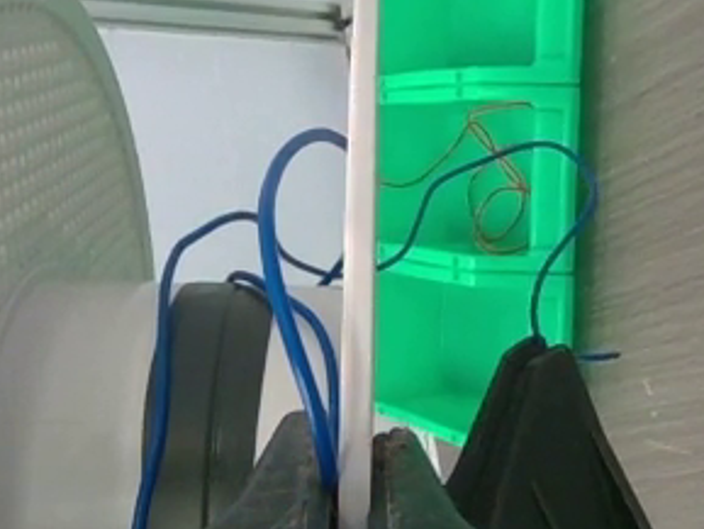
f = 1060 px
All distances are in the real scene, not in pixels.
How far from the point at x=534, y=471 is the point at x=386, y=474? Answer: 16.7 cm
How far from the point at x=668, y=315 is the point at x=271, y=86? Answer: 46.6 cm
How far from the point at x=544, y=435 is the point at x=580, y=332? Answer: 45.8 cm
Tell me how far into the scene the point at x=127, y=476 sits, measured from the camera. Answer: 17.1 cm
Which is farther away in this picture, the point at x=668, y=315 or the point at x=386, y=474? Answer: the point at x=668, y=315
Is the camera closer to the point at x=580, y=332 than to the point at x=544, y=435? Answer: no
